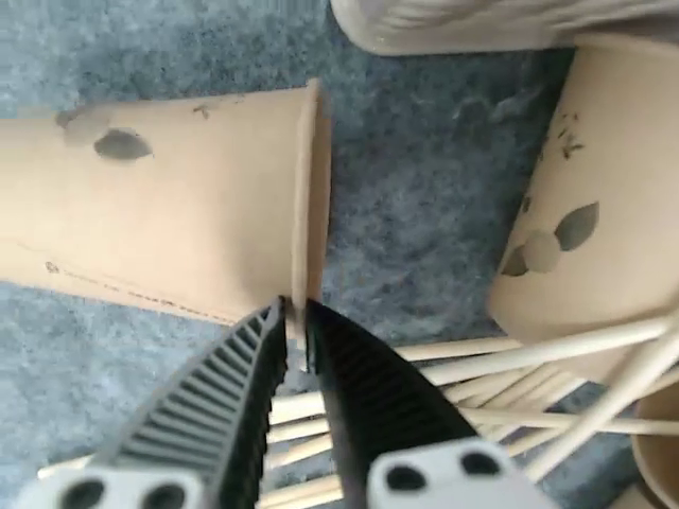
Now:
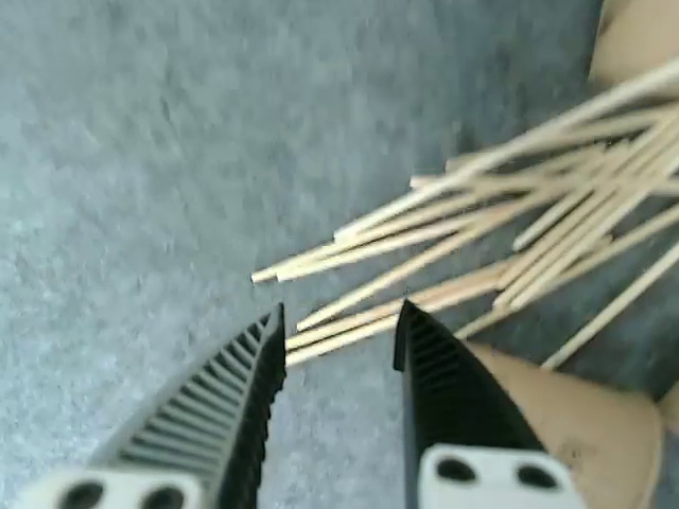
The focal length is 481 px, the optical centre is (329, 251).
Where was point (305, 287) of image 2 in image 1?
hidden
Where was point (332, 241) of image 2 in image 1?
hidden
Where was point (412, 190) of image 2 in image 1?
hidden
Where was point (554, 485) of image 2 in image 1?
on the gripper
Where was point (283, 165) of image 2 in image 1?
[83, 353]
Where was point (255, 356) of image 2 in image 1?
on the gripper
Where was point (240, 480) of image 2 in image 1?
on the gripper
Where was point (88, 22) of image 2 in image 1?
out of view
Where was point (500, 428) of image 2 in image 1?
on the gripper
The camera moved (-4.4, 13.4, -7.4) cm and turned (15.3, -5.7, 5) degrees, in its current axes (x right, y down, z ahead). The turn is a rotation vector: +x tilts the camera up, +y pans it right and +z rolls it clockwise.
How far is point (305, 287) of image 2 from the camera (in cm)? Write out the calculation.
Same point in image 1: hidden, so can't triangulate
Depth by eye ≈ 25.2 cm
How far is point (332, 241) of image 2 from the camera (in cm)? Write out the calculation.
Same point in image 1: hidden, so can't triangulate
Depth by eye ≈ 24.9 cm
